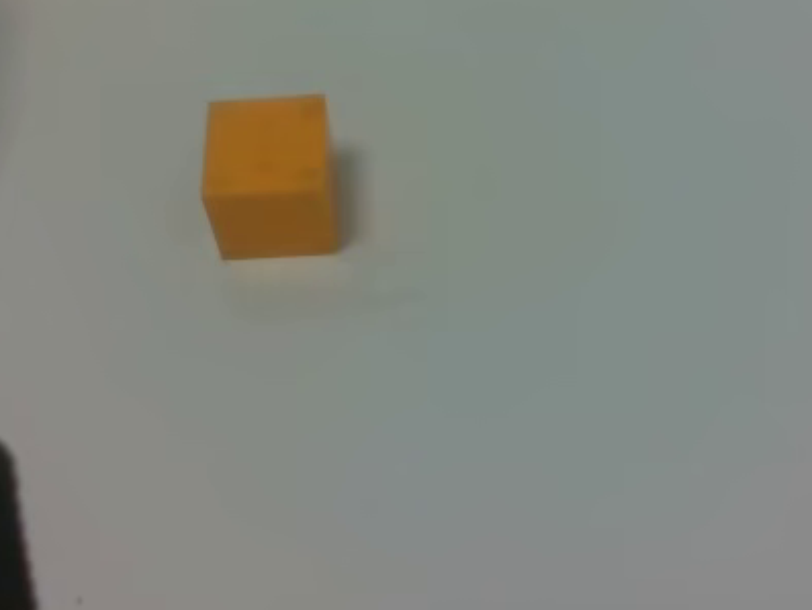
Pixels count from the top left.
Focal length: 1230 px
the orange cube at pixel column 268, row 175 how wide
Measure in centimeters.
4.2 centimeters.
